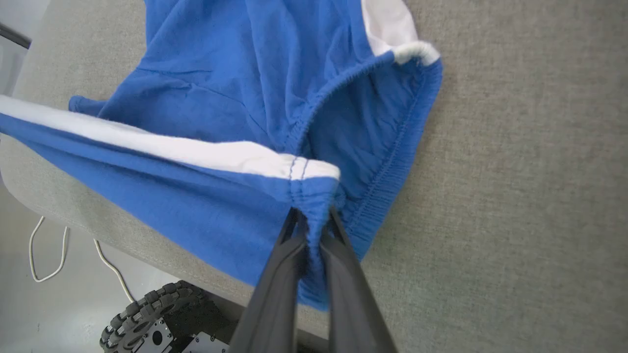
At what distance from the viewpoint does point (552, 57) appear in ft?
0.398

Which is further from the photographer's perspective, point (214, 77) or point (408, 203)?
point (214, 77)

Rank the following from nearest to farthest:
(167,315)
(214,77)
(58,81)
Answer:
1. (214,77)
2. (58,81)
3. (167,315)

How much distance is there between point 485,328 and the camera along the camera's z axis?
0.126m

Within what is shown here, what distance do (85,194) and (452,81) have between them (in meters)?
0.346

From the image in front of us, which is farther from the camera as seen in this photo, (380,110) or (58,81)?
(58,81)

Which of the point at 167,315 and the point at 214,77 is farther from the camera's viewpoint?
the point at 167,315

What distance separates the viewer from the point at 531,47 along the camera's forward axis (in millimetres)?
125

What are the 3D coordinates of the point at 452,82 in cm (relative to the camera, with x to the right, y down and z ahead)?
(7.9, -5.2, 13.5)

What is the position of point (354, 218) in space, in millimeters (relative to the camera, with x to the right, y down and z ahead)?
(24, 25, 139)

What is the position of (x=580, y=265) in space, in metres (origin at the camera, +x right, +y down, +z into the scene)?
(0.131, 0.045, 0.111)

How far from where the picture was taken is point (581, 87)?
0.116 meters

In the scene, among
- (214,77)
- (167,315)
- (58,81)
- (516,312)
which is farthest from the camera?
(167,315)

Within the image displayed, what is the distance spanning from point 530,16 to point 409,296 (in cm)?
17.1

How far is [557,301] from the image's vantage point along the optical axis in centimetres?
11.4

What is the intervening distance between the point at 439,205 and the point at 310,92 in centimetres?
10.0

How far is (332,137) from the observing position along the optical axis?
14.5 cm

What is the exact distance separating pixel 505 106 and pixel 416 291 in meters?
0.113

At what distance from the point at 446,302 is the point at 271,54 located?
18.3cm

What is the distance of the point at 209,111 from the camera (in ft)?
0.590

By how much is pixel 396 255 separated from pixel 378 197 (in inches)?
1.45

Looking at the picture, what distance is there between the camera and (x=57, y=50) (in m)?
0.299

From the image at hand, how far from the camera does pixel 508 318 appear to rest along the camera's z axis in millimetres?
122
